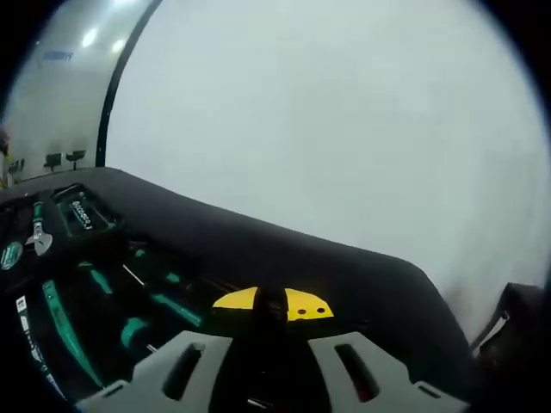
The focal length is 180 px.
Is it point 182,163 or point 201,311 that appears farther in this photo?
point 182,163

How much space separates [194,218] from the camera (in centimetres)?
28.9

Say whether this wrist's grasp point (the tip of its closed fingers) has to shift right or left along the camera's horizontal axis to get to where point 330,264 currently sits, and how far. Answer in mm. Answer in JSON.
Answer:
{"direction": "right", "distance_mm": 64}

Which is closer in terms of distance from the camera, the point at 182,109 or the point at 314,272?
the point at 314,272

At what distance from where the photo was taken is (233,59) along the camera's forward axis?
323 millimetres

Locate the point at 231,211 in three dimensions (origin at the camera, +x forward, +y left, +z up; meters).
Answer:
(0.403, 0.096, -0.012)

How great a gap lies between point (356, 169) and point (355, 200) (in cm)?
5.7

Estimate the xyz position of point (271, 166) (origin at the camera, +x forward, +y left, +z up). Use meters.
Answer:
(0.356, 0.004, 0.078)

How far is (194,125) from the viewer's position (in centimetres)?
38.8

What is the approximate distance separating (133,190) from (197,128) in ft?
0.73

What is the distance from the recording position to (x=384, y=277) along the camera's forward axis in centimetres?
20.7

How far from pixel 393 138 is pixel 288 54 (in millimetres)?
276

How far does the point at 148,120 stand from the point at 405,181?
710mm

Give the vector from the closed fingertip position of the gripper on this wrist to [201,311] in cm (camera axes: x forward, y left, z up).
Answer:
(-2.2, 6.3, -1.9)

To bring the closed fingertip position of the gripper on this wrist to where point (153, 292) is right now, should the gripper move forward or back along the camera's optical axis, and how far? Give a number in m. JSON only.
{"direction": "back", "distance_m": 0.022}

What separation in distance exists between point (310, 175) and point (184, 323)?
1.015ft

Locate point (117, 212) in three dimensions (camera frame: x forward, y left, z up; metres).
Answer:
(0.203, 0.239, -0.011)

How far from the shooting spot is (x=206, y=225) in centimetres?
27.3

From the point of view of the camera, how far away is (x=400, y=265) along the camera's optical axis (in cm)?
26.2

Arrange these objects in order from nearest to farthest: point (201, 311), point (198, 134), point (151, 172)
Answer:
point (201, 311)
point (198, 134)
point (151, 172)

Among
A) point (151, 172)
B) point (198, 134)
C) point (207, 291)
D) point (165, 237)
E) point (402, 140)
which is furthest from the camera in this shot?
point (151, 172)

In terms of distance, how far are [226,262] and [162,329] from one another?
10.8 centimetres

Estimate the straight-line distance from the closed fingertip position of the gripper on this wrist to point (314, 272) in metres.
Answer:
0.08

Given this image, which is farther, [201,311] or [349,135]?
[349,135]

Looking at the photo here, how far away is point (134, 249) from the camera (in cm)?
14.5

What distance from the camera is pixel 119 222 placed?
179 mm

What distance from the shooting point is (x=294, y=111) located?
317mm
